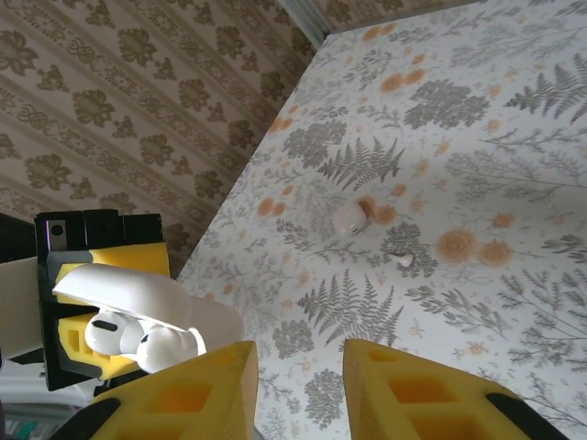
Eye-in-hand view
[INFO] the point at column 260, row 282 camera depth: 57.6cm
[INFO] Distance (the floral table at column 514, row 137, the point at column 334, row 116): 32.3cm
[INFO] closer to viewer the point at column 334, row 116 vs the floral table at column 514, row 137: The floral table at column 514, row 137
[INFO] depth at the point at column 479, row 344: 33.6cm
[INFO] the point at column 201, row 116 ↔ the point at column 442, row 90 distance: 49.4cm
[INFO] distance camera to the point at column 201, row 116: 77.6cm
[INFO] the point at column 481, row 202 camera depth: 40.0cm
